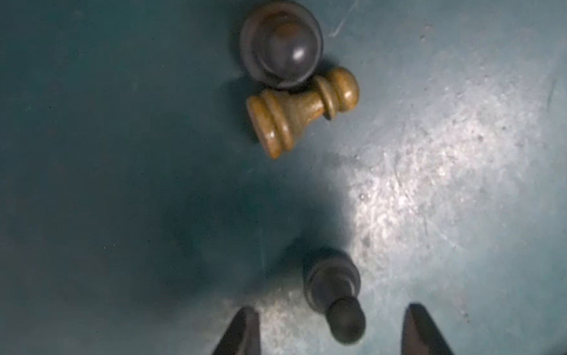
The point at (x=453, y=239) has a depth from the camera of 12.5 cm.
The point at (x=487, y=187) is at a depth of 12.1 cm.
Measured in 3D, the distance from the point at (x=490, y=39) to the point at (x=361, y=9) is 3.8 cm.
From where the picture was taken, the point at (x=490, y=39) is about 11.0 cm away.
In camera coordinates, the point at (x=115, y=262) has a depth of 11.9 cm.
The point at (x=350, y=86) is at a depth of 10.2 cm.
